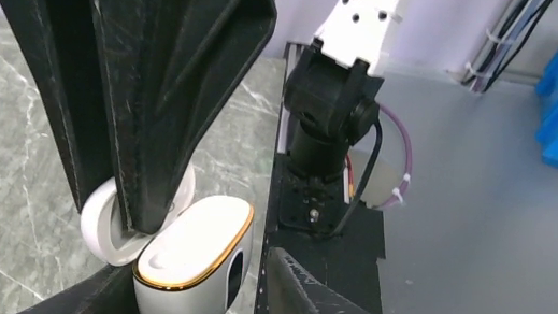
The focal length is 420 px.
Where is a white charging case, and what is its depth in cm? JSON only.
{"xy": [189, 272], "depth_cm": 11.1}
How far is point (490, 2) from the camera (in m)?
0.59
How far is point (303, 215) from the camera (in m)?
0.45
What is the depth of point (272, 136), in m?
0.54
